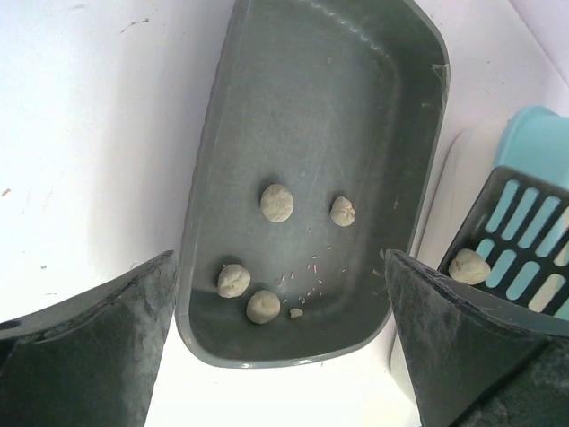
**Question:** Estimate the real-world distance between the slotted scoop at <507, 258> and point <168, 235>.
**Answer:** 35.8 centimeters

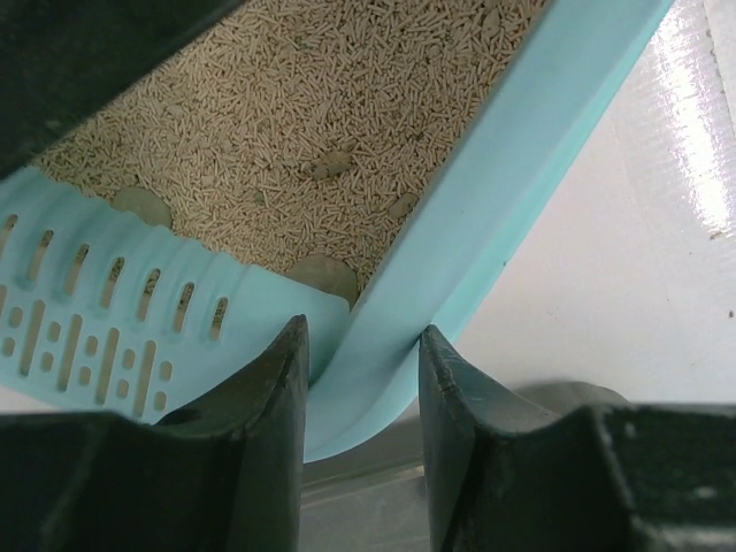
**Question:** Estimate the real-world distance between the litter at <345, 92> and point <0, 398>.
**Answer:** 30.7 centimeters

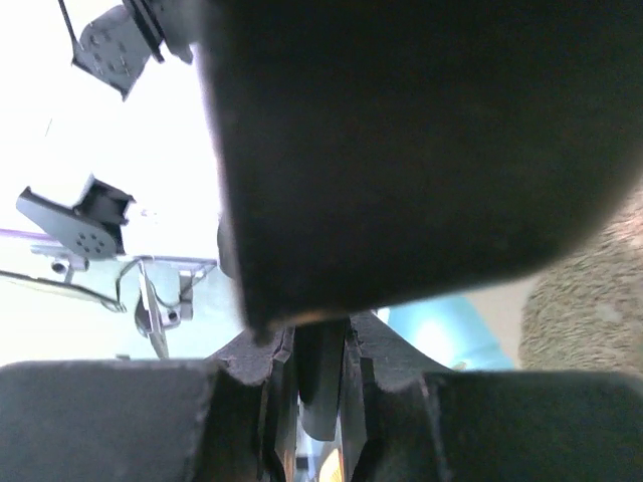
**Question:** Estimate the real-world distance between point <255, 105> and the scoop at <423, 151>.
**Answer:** 2.0 centimeters

